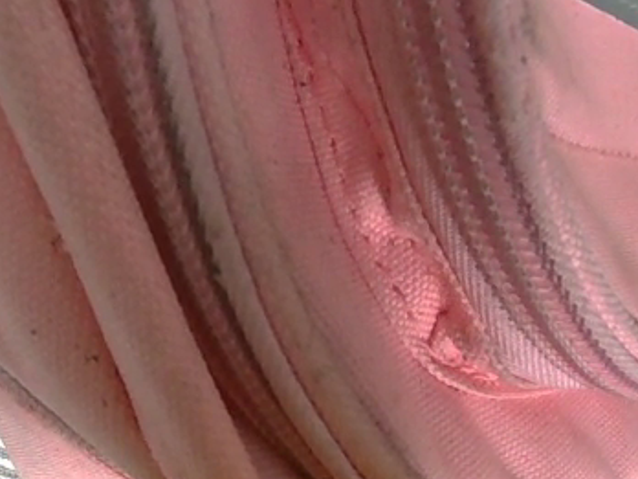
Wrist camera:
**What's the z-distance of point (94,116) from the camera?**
71 millimetres.

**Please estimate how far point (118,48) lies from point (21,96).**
11 millimetres.

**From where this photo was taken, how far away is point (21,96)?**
71 millimetres.

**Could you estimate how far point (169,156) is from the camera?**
74 millimetres.

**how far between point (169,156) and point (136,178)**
4 millimetres.

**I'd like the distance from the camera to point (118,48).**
72 millimetres.

